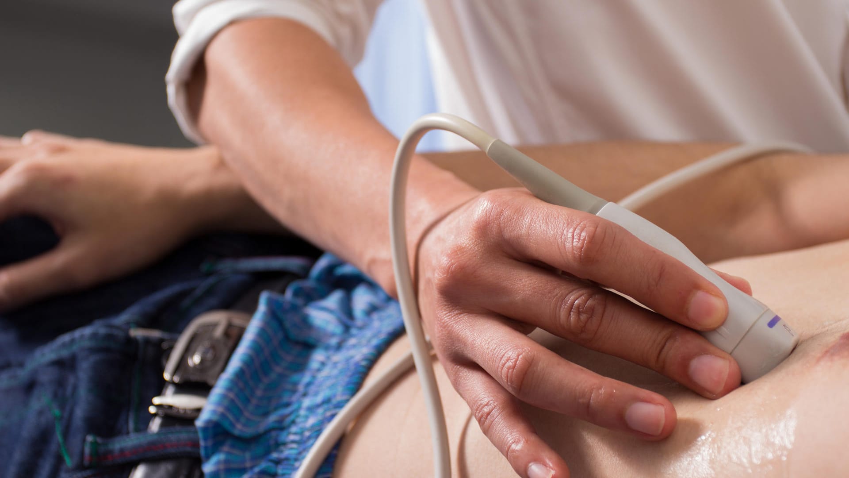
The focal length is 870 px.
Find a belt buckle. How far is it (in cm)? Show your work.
Position in the image: (196, 366)
Opposite edges: (155, 430), (231, 310)
Size in pixels = sqrt((231 - 155)^2 + (430 - 310)^2) = 142 px
True size: about 5.5 cm
Distance = focal length * true size / size in pixels = 870 * 5.5 / 142 = 33.7 cm
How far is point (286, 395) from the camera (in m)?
0.337
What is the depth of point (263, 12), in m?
0.440
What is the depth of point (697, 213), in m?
0.360
